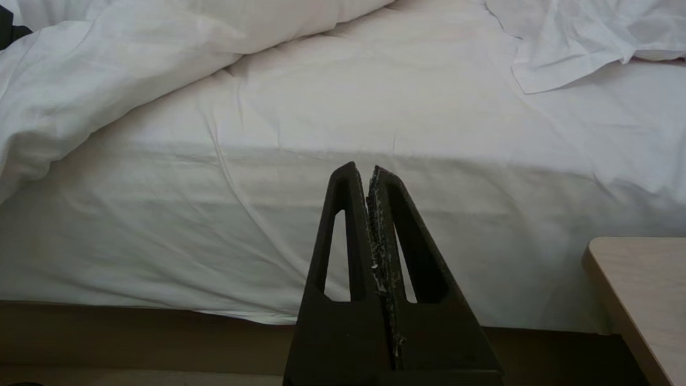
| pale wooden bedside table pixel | (645, 296) |
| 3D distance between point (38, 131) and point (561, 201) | 0.47 m |
